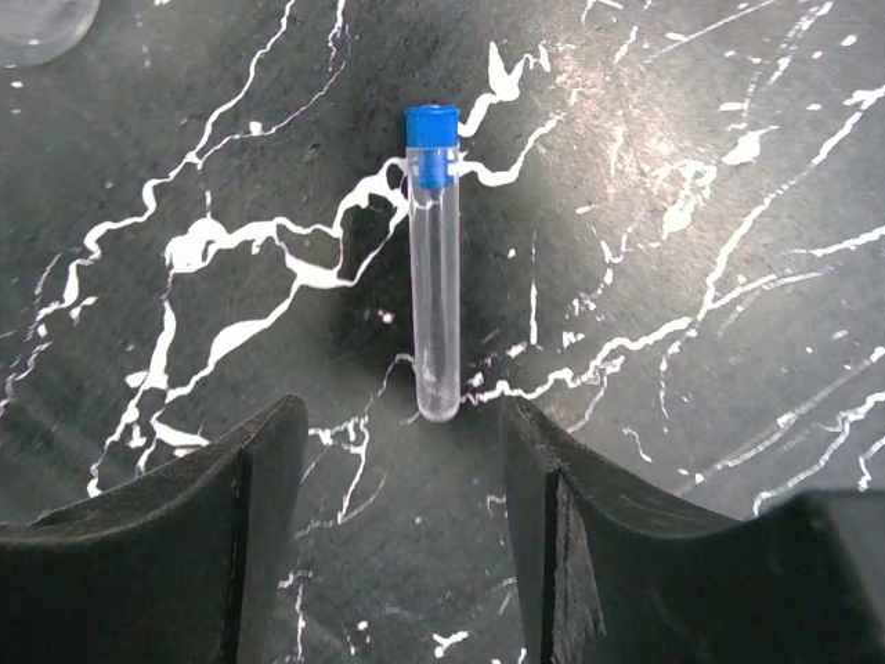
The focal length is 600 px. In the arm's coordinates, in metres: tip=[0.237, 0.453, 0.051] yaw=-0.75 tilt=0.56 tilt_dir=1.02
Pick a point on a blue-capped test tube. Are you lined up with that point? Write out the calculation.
Blue-capped test tube: pixel (436, 298)
Where the gripper would land: (415, 366)
Gap right in the picture ≈ 0.006 m
Gap up in the picture ≈ 0.021 m
Picture right, in the arm's axes = (cos(yaw), sin(yaw)) = (cos(-0.75), sin(-0.75)) = (0.732, -0.682)
Picture up, in the arm's axes = (-sin(yaw), cos(yaw)) = (0.682, 0.732)
Move = gap right · picture right + gap up · picture up = 0.006 · (0.732, -0.682) + 0.021 · (0.682, 0.732) = (0.019, 0.011) m
Goal = tip + move = (0.237, 0.453) + (0.019, 0.011) = (0.256, 0.464) m
Distance to move = √(0.019² + 0.011²) = 0.022 m
Lined up (within 0.02 m)? 0.022 ≥ 0.02, so no
